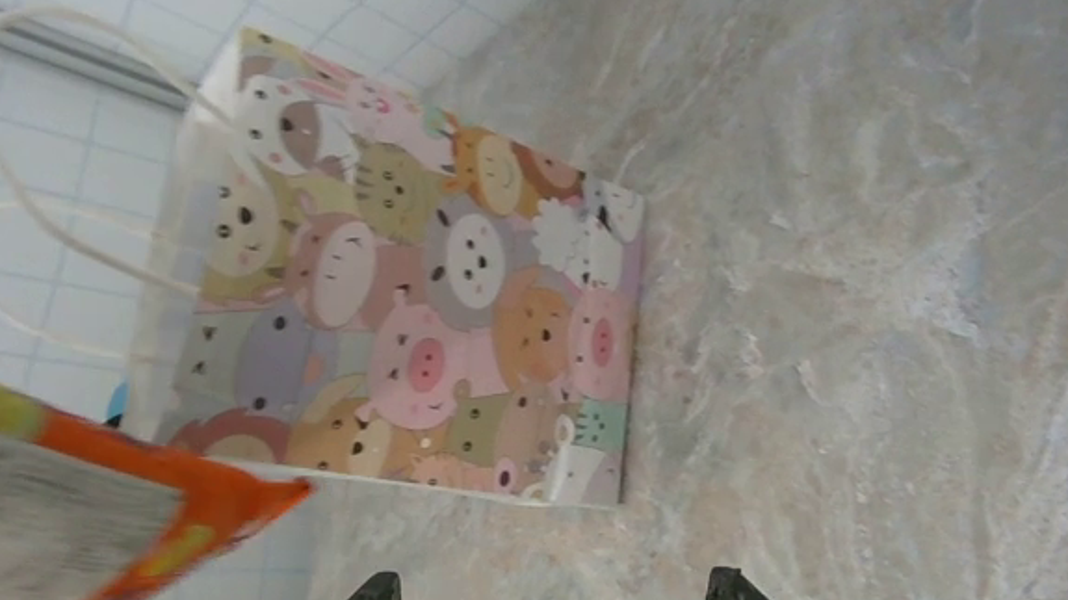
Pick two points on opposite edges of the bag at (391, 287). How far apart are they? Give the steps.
Actual size ≈ 19.6 cm
Endpoints: (364, 477), (419, 100)
Size in the image = √((419 − 364)² + (477 − 100)²) = 381 px
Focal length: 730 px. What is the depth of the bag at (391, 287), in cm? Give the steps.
Distance from the camera = focal length × actual size / size in the image = 730 × 19.6 / 381 = 37.6 cm
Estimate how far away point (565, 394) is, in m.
0.42
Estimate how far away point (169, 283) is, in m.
0.30
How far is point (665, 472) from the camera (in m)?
0.44
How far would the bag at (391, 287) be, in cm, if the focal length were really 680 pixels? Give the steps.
Distance from the camera = focal length × actual size / size in the image = 680 × 19.6 / 381 = 35.0 cm
